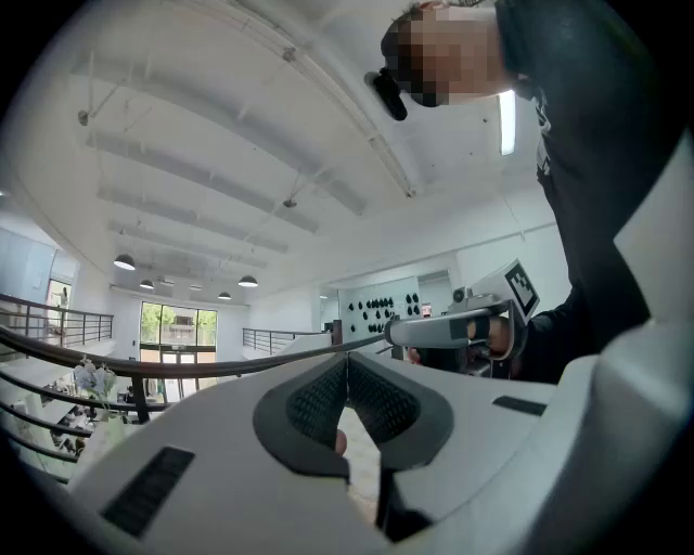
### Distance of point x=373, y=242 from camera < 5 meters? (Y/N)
Y

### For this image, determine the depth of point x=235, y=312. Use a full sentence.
Point x=235, y=312 has a depth from the camera of 6.82 meters.

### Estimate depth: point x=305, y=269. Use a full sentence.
Point x=305, y=269 sits 4.56 meters from the camera.

